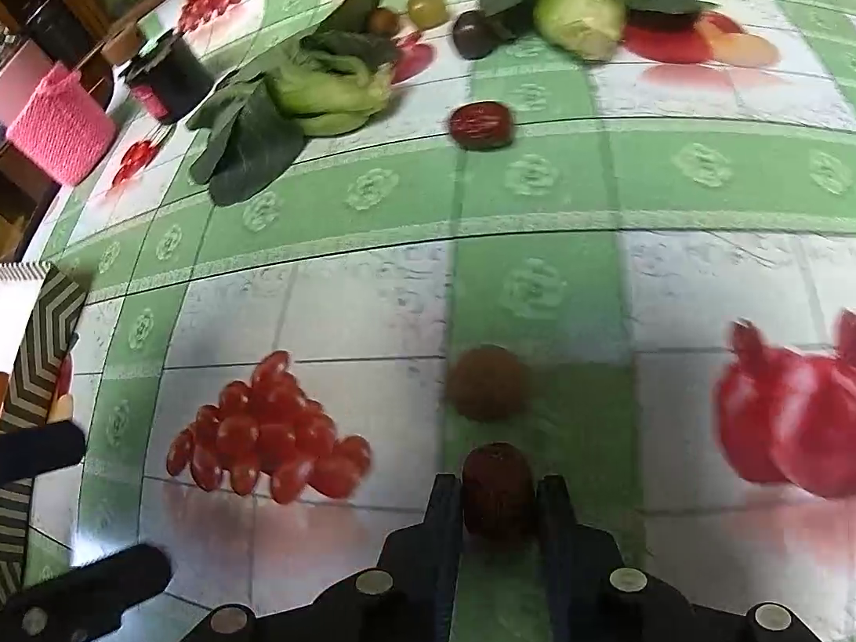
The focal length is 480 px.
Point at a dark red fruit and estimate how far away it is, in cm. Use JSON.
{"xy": [499, 489], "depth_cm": 11.7}
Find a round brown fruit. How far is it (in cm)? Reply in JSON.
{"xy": [487, 382], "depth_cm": 12.8}
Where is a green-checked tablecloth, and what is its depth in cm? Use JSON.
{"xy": [640, 194], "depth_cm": 16.3}
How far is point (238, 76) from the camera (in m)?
0.210
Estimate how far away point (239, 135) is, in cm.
19.5
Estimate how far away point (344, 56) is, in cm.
19.7
